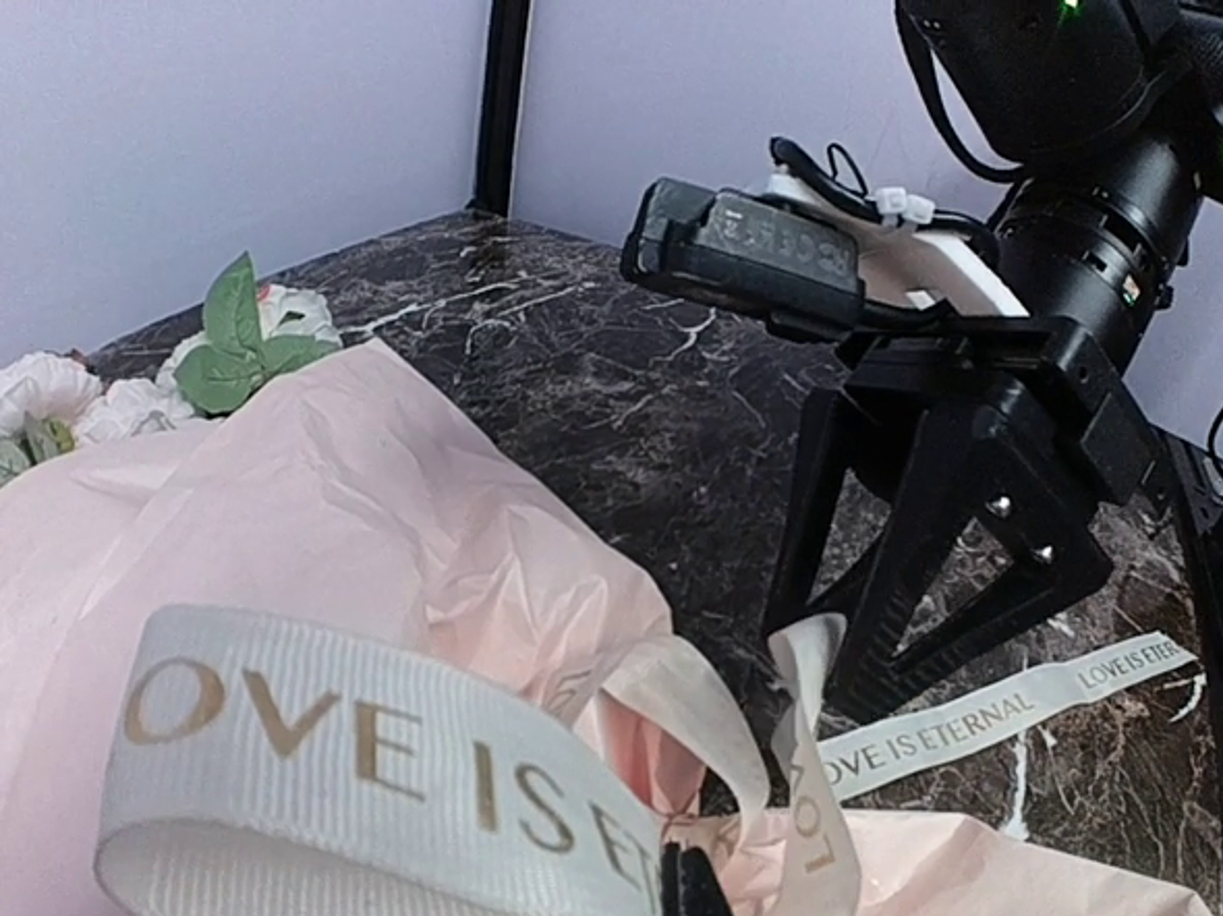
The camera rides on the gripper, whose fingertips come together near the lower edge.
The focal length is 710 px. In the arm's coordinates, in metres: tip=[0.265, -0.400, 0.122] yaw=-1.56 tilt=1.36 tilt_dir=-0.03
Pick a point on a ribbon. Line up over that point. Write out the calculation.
Ribbon: at (374, 778)
Going straight down, the gripper lands: below the image
Gap right in the image ≈ -0.030 m
Gap up in the image ≈ -0.015 m (measured in the arm's xy plane; from this camera angle, the point appears above the landing spot)
Image right, in the arm's axes = (cos(yaw), sin(yaw)) = (cos(-1.56), sin(-1.56)) = (0.011, -1.000)
Image up, in the arm's axes = (-sin(yaw), cos(yaw)) = (1.000, 0.011)
Move = gap right * image right + gap up * image up = -0.030 * (0.011, -1.000) + (-0.015) * (1.000, 0.011) = (-0.015, 0.030) m
New position = tip + move = (0.265, -0.400) + (-0.015, 0.030) = (0.250, -0.370) m
Distance to move = sqrt((-0.015)^2 + 0.030^2) = 0.034 m
Lined up before the move (within 0.02 m)? 0.034 >= 0.02, so no
